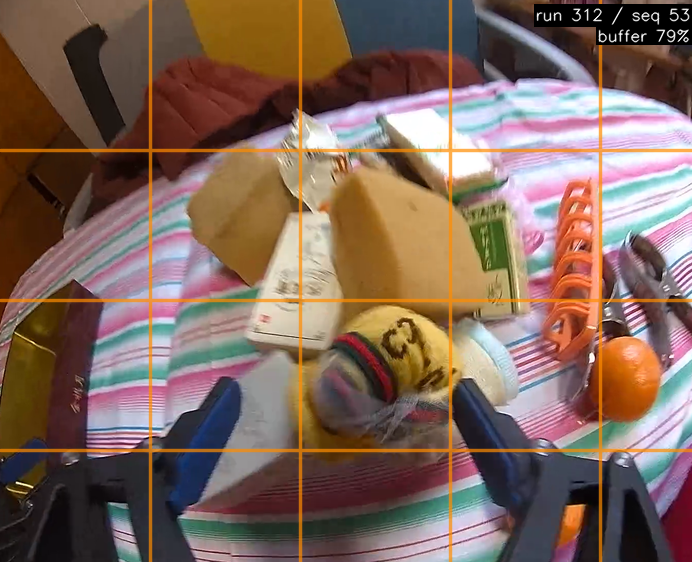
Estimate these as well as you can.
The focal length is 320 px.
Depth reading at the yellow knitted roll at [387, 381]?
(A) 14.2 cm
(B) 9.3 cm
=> (B)
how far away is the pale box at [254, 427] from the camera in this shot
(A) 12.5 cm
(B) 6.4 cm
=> (A)
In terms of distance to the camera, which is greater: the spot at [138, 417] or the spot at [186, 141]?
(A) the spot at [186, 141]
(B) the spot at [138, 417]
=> (A)
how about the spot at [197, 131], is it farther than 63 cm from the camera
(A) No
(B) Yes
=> (A)
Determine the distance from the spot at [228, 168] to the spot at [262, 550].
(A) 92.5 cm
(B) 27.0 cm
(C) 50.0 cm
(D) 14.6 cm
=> (B)
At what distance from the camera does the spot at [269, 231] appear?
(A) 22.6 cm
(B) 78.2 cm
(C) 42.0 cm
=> (A)
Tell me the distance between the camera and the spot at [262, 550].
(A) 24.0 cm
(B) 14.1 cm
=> (B)
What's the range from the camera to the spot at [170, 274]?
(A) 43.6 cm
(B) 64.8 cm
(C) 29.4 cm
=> (C)
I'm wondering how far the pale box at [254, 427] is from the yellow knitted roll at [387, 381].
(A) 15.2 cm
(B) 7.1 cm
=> (B)
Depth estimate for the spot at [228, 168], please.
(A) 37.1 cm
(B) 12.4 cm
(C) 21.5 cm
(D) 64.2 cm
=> (C)
